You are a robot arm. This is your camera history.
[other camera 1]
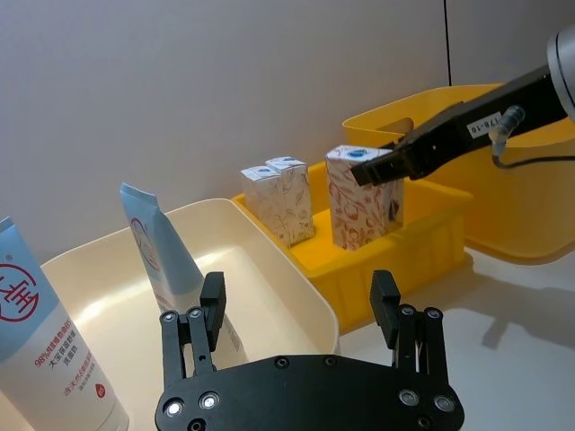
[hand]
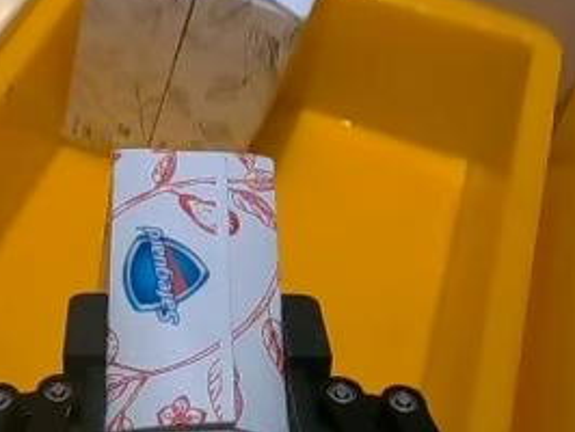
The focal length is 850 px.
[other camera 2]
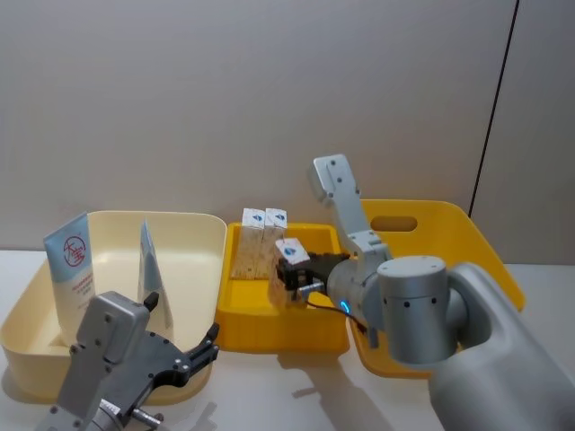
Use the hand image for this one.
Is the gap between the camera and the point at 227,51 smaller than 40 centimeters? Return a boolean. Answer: True
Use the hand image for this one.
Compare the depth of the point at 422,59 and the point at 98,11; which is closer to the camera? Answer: The point at 98,11
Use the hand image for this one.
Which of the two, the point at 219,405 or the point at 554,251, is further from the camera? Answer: The point at 554,251
